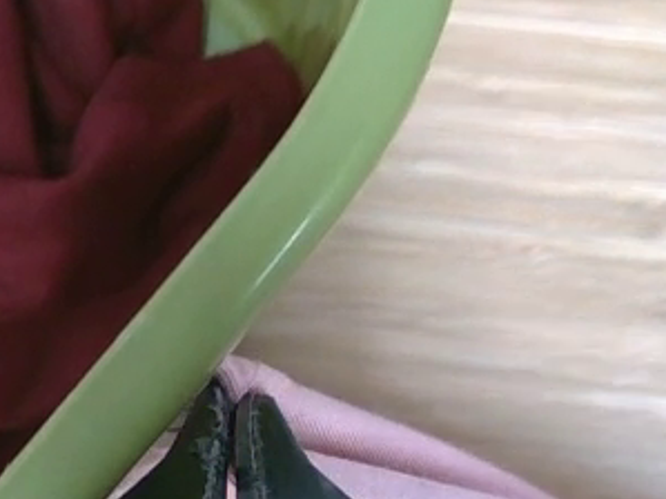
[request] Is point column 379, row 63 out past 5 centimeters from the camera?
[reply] Yes.
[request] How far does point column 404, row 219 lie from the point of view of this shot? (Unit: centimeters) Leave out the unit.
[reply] 25.6
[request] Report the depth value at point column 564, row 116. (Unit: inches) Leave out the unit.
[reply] 10.3
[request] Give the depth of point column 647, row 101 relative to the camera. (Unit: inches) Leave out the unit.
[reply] 10.4
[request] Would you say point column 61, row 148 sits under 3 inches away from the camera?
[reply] No.
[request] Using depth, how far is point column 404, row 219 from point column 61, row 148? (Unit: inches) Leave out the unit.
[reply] 4.2
